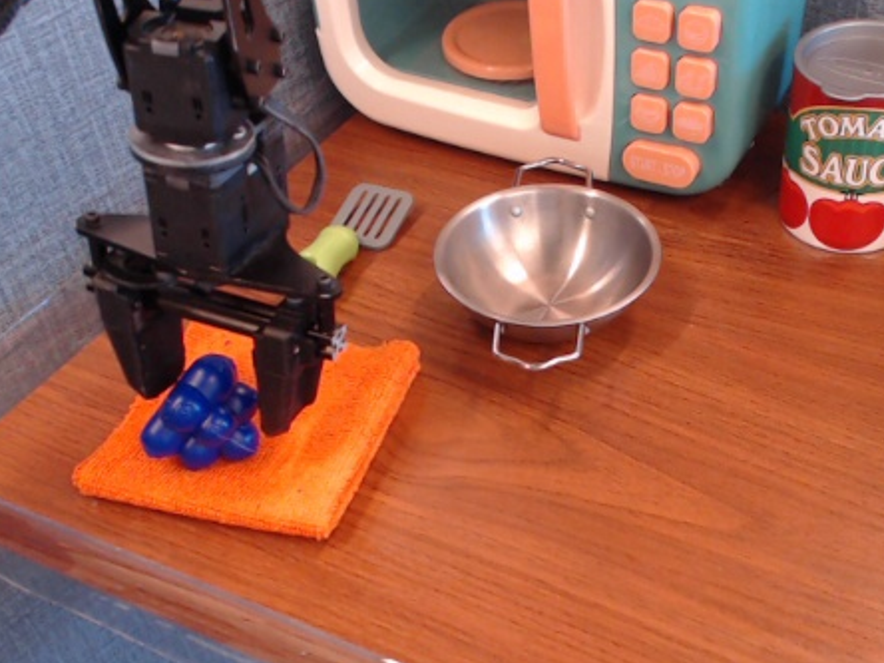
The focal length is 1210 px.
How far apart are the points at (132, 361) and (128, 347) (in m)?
0.007
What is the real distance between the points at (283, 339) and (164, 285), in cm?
5.8
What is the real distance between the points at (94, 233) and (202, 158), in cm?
7.1
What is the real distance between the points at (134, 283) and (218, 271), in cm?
4.5
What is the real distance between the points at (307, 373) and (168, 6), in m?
0.135
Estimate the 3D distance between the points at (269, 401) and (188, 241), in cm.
6.3
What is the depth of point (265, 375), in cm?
43.3
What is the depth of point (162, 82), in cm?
37.8
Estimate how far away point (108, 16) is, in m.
0.371
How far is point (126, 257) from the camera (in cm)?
44.1
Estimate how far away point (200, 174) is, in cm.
39.4
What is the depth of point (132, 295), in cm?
44.0
